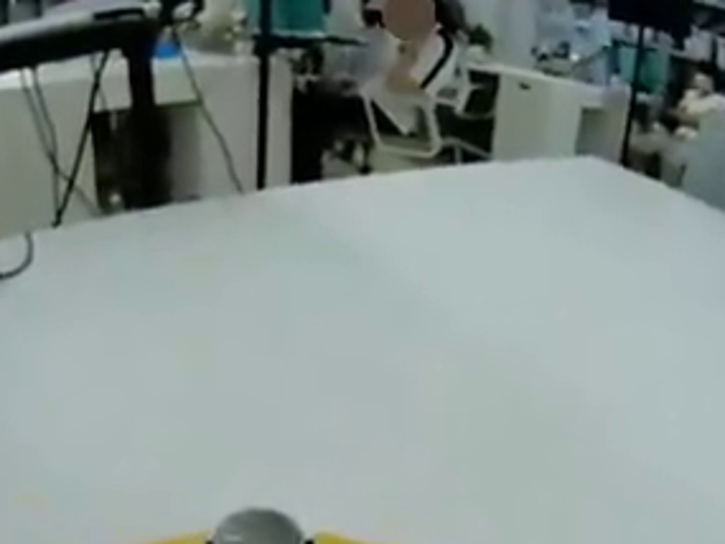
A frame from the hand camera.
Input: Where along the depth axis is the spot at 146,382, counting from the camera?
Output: 23 cm
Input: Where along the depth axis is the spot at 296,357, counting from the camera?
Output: 27 cm
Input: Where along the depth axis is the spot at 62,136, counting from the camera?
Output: 158 cm
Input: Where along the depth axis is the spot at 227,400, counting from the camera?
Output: 23 cm
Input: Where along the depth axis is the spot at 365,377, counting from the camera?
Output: 26 cm
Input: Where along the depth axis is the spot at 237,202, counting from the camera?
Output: 47 cm
